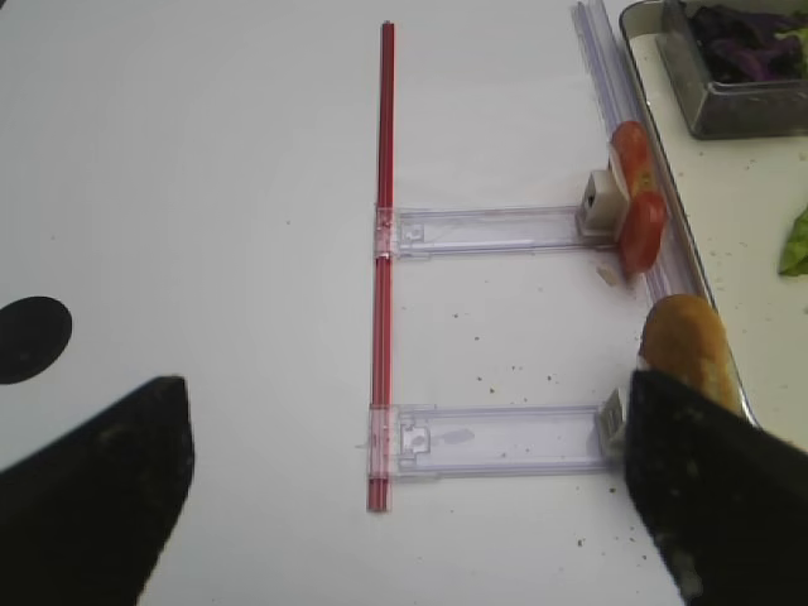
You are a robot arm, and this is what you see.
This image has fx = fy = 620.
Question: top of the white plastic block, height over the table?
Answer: 4.6 cm

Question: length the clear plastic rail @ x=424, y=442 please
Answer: 11.0 cm

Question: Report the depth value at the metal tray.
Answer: 40.4 cm

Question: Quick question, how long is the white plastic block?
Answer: 4.1 cm

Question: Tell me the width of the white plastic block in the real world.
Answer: 2.8 cm

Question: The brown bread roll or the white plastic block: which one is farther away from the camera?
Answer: the white plastic block

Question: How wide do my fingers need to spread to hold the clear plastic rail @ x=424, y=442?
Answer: 3.4 cm

